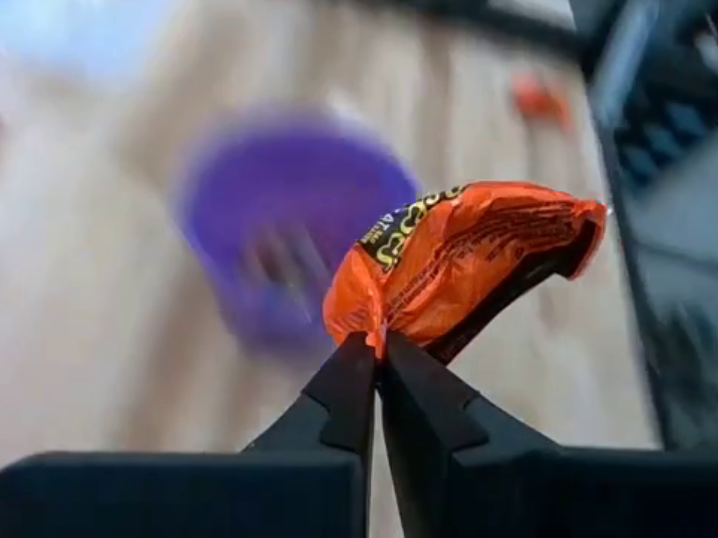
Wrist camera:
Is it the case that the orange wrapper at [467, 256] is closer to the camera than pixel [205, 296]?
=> yes
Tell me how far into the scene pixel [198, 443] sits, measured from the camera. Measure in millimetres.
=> 302 mm
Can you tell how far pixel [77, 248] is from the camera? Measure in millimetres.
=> 346 mm
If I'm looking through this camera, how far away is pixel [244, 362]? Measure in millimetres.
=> 336 mm
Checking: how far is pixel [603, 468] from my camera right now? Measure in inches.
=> 1.4 in
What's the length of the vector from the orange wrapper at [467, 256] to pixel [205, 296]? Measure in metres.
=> 0.277 m
